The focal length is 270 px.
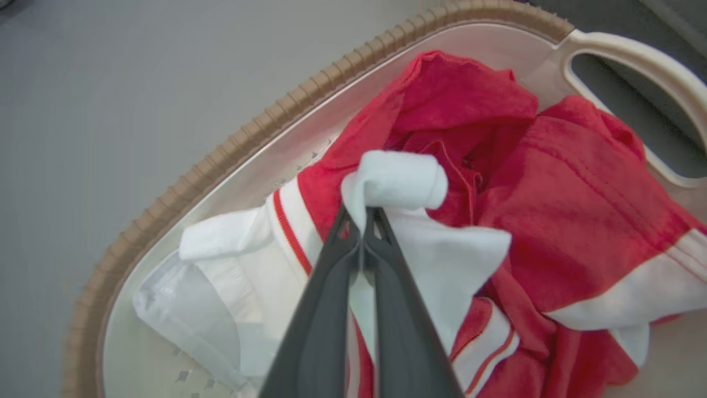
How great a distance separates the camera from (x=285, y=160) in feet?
0.553

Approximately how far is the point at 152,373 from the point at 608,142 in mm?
256

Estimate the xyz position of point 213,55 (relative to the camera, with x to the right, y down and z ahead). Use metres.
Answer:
(-0.162, -0.180, 0.302)

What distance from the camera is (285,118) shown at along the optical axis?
14.8cm

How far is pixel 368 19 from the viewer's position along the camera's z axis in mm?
320

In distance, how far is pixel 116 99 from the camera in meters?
0.287

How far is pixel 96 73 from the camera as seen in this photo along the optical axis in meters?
0.290

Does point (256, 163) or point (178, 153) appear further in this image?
point (178, 153)

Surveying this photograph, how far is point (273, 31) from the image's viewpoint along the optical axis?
310 millimetres

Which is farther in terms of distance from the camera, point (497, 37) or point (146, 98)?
point (146, 98)

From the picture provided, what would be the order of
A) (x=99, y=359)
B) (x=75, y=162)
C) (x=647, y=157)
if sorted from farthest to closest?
(x=75, y=162)
(x=647, y=157)
(x=99, y=359)

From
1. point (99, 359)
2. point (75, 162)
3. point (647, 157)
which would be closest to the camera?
point (99, 359)

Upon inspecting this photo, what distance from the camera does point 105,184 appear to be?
27.3cm

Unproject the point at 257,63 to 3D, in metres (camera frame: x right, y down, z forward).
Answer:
(-0.111, -0.169, 0.302)

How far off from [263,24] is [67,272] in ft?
1.131

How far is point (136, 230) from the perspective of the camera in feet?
0.391

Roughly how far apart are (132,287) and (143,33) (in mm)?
333

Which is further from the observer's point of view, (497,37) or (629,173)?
(497,37)

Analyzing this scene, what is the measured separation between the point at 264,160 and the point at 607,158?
0.180 m

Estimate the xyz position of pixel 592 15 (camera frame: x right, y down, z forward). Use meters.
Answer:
(0.228, -0.188, 0.240)

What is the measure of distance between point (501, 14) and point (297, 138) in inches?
5.60

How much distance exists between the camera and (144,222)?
121 millimetres

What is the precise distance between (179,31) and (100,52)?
9.5 cm
